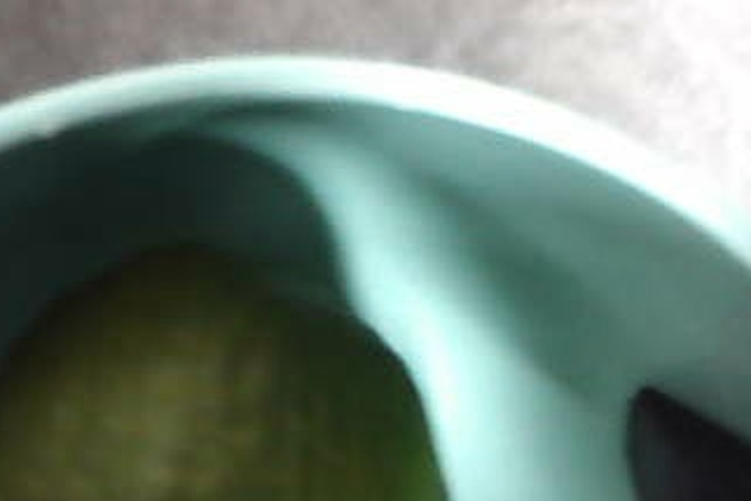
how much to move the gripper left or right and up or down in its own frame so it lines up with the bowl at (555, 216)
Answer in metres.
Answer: right: 0.030 m, up: 0.022 m
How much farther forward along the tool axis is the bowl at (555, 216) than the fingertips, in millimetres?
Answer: 10 mm
